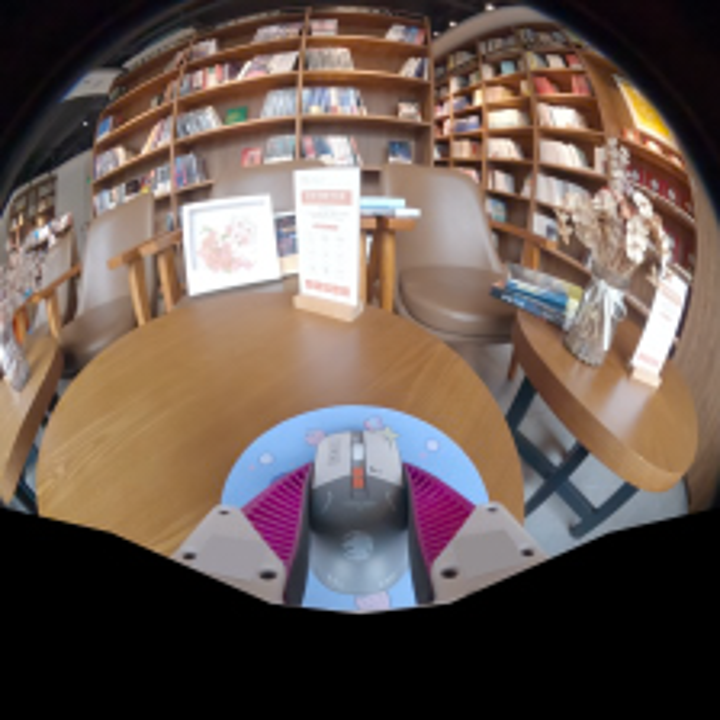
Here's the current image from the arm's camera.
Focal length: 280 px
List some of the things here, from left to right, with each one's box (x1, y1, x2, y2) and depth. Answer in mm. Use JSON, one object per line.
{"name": "white framed picture", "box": [183, 196, 280, 296], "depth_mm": 720}
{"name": "blue mouse pad", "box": [222, 405, 489, 611], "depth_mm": 222}
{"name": "book", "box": [241, 148, 264, 167], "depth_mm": 1442}
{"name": "white sign with wooden base", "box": [292, 167, 366, 321], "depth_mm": 374}
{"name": "brown leather chair", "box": [382, 164, 514, 344], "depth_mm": 1009}
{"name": "book", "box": [389, 141, 411, 164], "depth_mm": 1524}

